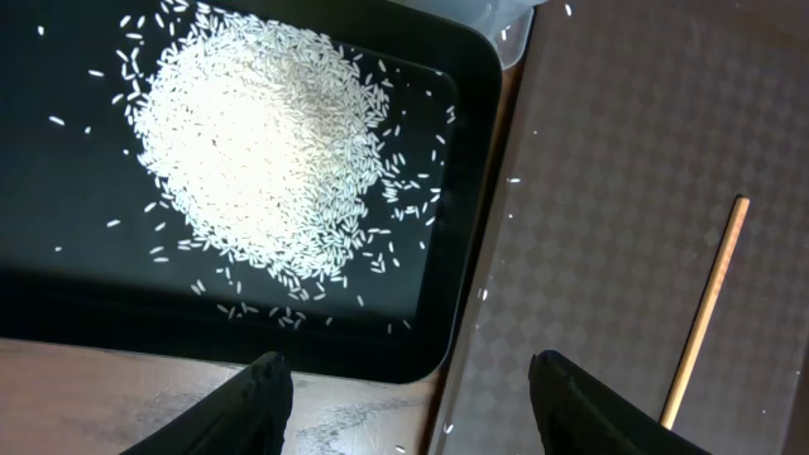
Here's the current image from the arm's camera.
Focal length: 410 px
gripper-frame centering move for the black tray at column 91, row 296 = 0.17m left; 0.05m down
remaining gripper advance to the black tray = 0.11m
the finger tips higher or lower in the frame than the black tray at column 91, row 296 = lower
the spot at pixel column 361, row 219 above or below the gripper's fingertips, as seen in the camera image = above
